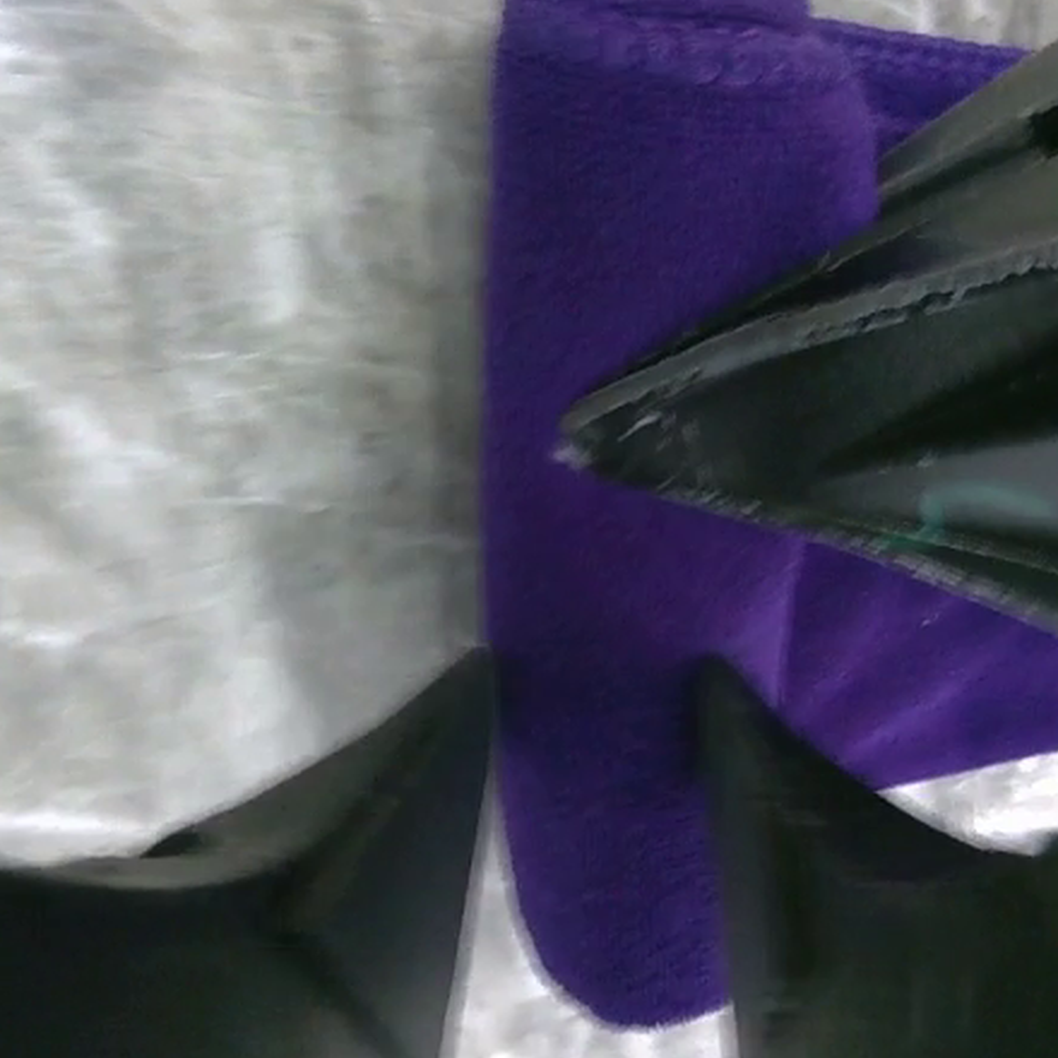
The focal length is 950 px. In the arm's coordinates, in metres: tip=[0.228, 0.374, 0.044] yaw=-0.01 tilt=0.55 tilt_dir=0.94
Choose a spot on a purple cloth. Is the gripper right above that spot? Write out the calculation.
Purple cloth: at (691, 131)
Going straight down, the gripper lands at: (594, 674)
Offset right in the image ≈ 0.010 m
Offset up in the image ≈ 0.078 m
Image right, in the arm's axes = (cos(yaw), sin(yaw)) = (cos(-0.01), sin(-0.01)) = (1.000, -0.010)
Image up, in the arm's axes = (-sin(yaw), cos(yaw)) = (0.010, 1.000)
Move = offset right · image right + offset up · image up = 0.010 · (1.000, -0.010) + 0.078 · (0.010, 1.000) = (0.011, 0.078) m
New position = tip + move = (0.228, 0.374) + (0.011, 0.078) = (0.239, 0.452) m
Length of the move = √(0.011² + 0.078²) = 0.079 m
Lined up (within 0.02 m)? 0.079 ≥ 0.02, so no
